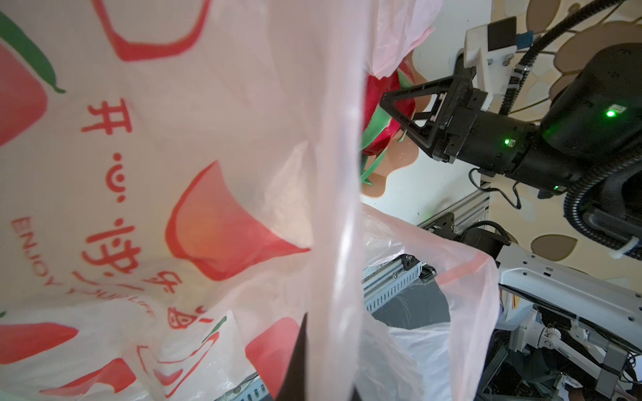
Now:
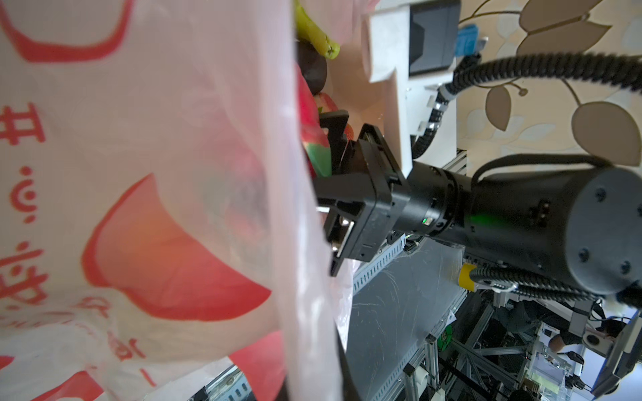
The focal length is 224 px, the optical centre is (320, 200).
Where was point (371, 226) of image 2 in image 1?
moved
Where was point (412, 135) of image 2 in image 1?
moved
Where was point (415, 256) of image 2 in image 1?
[430, 285]
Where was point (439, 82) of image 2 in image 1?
moved
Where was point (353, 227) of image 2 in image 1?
moved
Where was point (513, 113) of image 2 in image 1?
hidden
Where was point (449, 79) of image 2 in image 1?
moved
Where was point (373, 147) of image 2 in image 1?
moved
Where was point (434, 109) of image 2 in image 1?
moved
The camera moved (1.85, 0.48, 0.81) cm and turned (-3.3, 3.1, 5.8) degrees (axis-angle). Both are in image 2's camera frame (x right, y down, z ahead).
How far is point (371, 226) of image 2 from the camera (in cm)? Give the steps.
Same point in image 1: it moved, so can't triangulate
Depth ≈ 14.9 cm
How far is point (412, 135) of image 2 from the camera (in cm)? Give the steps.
Same point in image 1: it moved, so can't triangulate
Depth ≈ 14.8 cm
